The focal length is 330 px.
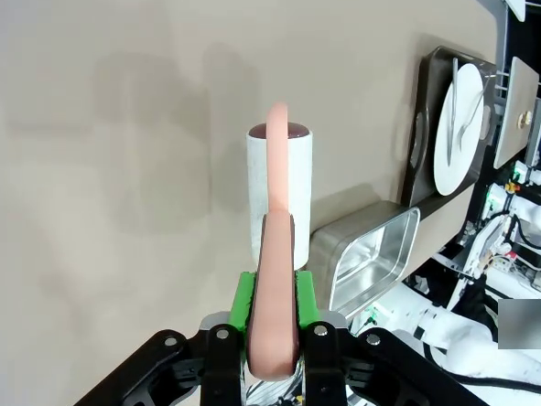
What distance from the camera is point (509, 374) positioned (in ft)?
1.881

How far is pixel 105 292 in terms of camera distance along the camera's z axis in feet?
0.790

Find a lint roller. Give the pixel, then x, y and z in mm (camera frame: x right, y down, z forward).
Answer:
(295, 198), at (15, -3, 204)

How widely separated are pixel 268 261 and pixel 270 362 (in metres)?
0.050

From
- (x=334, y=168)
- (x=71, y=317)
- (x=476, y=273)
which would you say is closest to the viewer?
(x=71, y=317)

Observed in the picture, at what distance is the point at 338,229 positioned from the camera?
0.381 m

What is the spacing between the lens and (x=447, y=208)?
2.272 feet

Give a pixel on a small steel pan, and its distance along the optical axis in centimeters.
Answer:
[363,253], 48.2 centimeters

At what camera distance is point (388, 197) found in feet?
1.569

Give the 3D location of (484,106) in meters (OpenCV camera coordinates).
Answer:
(0.482, -0.218, 0.619)

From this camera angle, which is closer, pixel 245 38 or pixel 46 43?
pixel 46 43

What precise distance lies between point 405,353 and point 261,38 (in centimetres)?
24.5

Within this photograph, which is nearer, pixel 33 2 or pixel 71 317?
pixel 33 2

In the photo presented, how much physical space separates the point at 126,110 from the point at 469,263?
2027 millimetres

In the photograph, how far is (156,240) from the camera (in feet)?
0.841

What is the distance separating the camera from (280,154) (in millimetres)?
179

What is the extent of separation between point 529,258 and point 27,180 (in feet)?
15.666

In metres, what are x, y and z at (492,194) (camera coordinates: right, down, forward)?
(1.228, -0.049, 1.560)

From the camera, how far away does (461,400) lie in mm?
69
